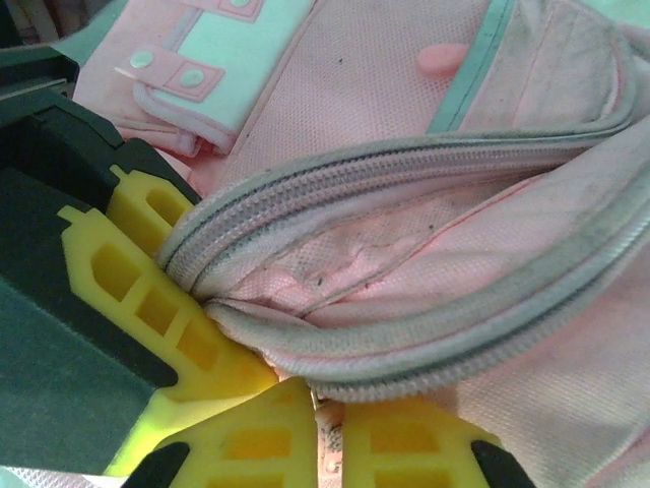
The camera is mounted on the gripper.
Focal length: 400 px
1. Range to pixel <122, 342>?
7 cm.
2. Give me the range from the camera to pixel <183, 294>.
9 cm.
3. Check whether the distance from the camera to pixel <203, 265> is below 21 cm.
Yes.
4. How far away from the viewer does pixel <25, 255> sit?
7 cm.
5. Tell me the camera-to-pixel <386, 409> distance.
7 cm.
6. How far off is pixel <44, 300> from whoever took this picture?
7 cm.
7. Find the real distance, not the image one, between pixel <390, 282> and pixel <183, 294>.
5 cm.
